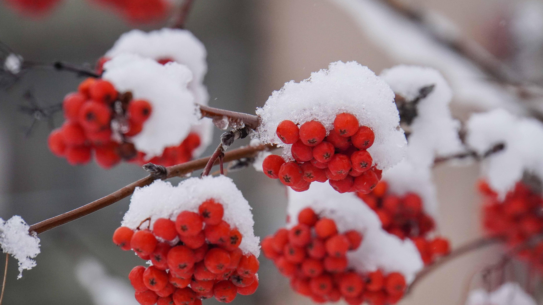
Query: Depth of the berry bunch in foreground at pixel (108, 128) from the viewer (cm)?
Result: 16
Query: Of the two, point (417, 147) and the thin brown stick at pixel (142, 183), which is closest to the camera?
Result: thin brown stick at pixel (142, 183)
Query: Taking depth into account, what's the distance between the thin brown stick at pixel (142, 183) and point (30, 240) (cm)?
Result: 5
